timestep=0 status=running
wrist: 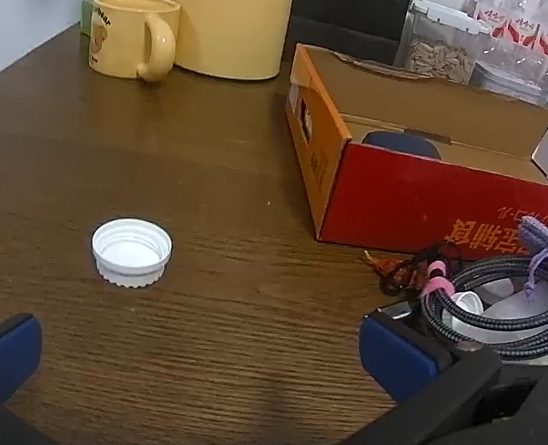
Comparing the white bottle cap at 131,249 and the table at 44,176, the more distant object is the table.
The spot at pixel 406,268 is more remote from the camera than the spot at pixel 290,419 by 8.5 centimeters.
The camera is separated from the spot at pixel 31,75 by 45.4 centimeters.
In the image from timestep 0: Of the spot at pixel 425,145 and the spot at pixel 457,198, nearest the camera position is the spot at pixel 457,198.
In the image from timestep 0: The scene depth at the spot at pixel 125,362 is 20.9 centimeters.
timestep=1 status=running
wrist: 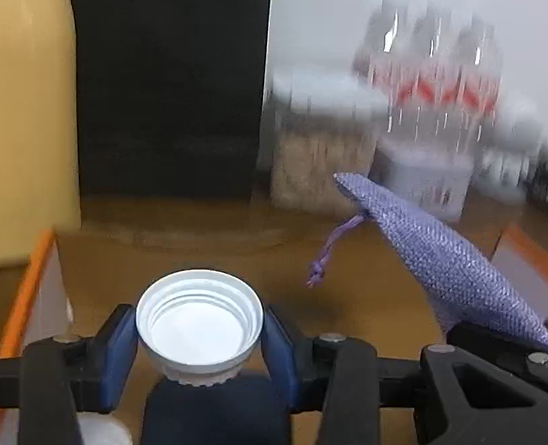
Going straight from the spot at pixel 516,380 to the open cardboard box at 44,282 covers 22.6 centimeters.
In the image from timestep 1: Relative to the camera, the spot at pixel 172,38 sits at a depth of 43.0 centimeters.
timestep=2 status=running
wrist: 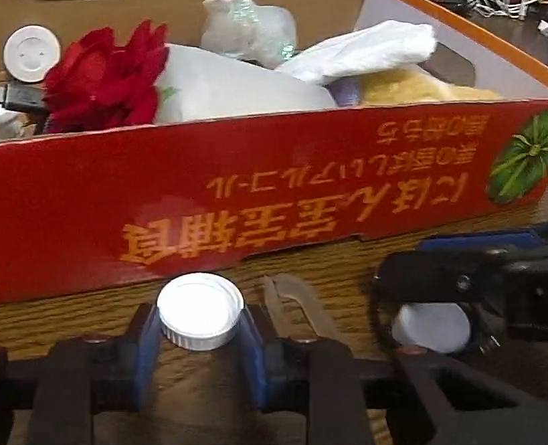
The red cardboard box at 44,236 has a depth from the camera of 14.9 centimeters.
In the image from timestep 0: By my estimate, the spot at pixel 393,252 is 32.5 centimeters from the camera.
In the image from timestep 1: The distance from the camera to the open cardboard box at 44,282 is 24.0 centimeters.
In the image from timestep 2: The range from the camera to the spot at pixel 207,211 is 16.8 centimeters.
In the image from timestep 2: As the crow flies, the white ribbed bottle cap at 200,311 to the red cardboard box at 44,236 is 5.6 centimeters.
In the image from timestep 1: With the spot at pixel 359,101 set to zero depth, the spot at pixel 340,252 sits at -12.6 centimeters.
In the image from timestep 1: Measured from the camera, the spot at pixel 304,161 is 48.5 centimeters away.
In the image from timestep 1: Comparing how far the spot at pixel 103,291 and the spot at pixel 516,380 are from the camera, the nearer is the spot at pixel 516,380.
